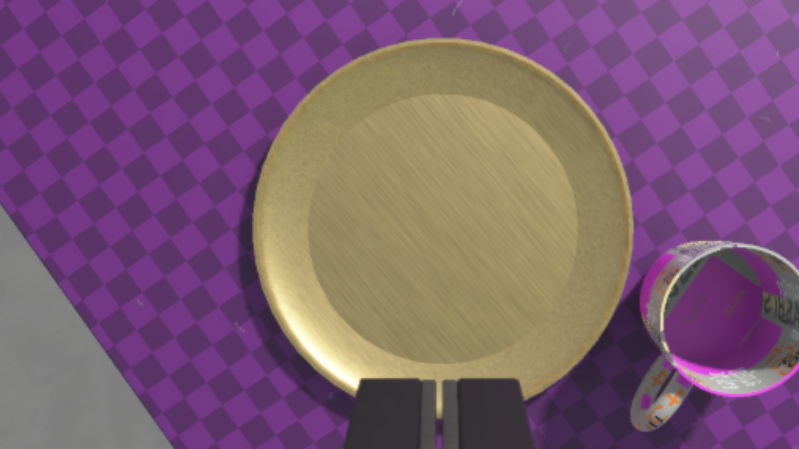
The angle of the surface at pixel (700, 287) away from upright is 90 degrees.
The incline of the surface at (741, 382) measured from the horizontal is 89 degrees.
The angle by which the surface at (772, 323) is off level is 87 degrees.
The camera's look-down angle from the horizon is 84 degrees.
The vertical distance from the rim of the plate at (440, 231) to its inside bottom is 1.1 cm.
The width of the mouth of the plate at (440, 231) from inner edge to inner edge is 19.7 cm.
